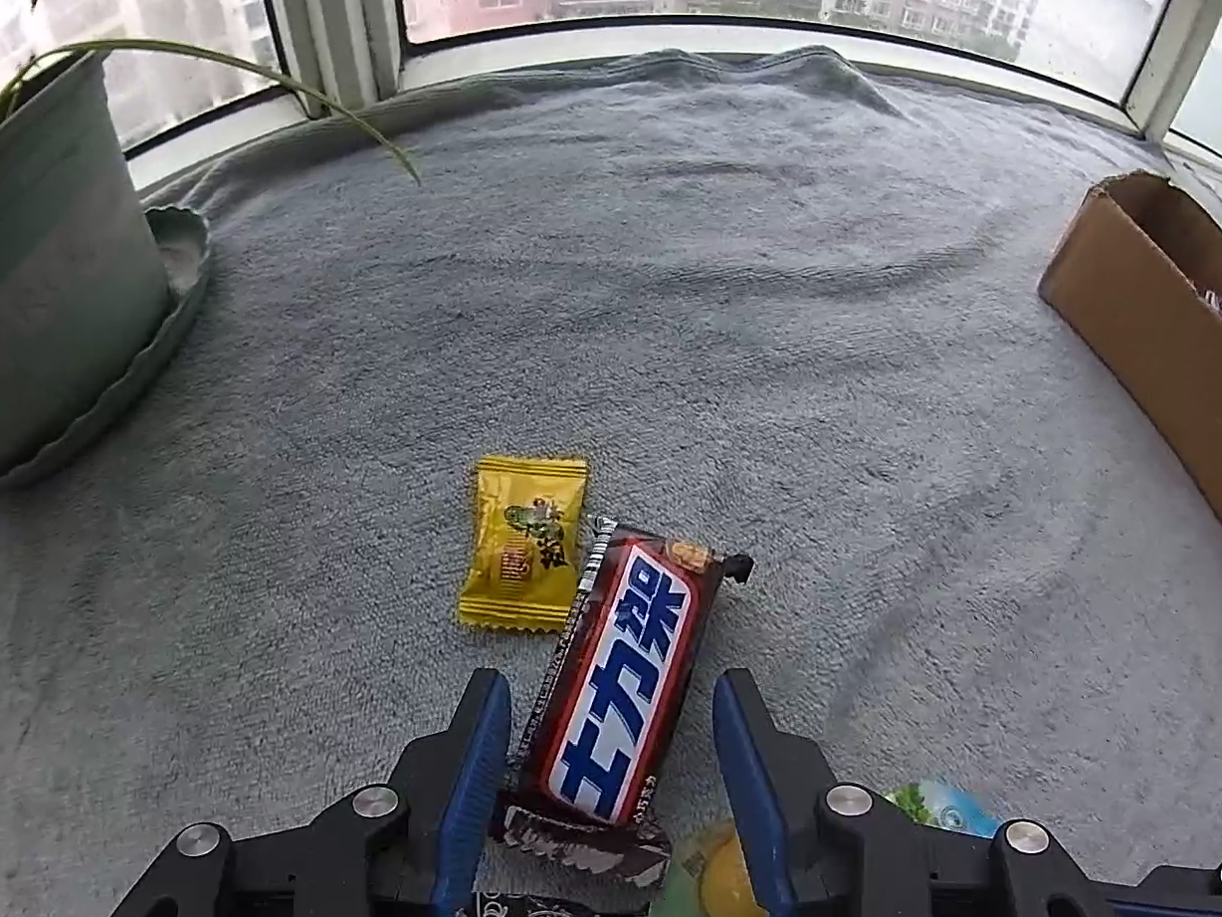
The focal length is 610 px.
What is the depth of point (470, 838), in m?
0.08
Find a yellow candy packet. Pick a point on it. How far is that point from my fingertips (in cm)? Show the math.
Where the fingertips would meet: at (611, 687), depth ≈ 13.1 cm
Yellow candy packet: at (521, 581), depth ≈ 13.8 cm
Forward = object depth - fingertip depth = 13.8 - 13.1 = 0.7 cm
Right of the fingertips ≈ -2.0 cm
Down from the fingertips ≈ -2.2 cm
Straight-line distance = sqrt(forward^2 + right^2 + down^2) = sqrt(0.7^2 + (-2.0)^2 + (-2.2)^2) = 3.1 cm
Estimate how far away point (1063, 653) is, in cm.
14.0
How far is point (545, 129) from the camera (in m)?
0.25
